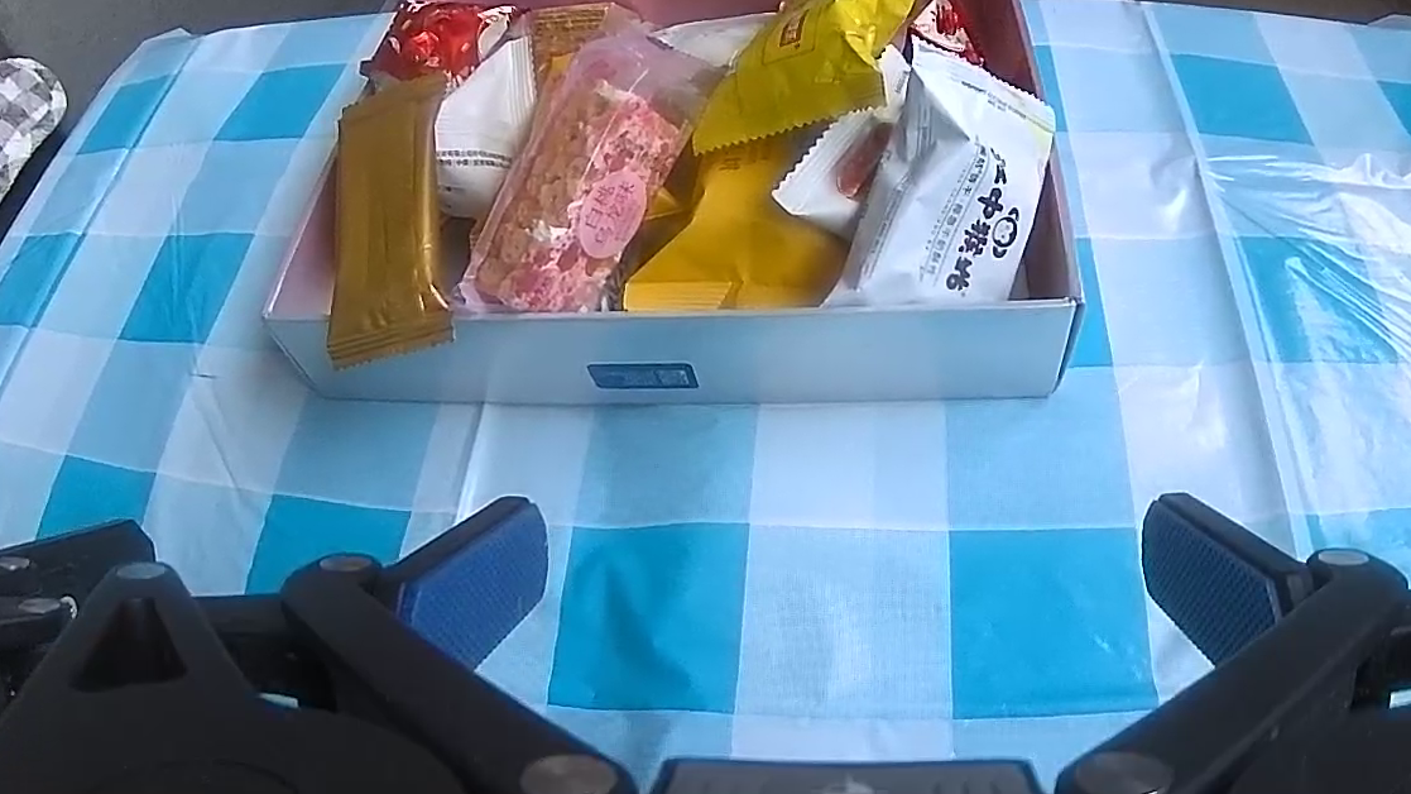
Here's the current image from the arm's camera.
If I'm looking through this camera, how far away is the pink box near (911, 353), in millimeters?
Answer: Approximately 268 mm.
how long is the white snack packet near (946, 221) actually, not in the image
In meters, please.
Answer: around 0.069 m
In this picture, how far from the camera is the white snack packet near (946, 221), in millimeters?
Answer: 258 mm, roughly.
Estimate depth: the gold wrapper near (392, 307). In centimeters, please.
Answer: Roughly 25.2 cm from the viewpoint.
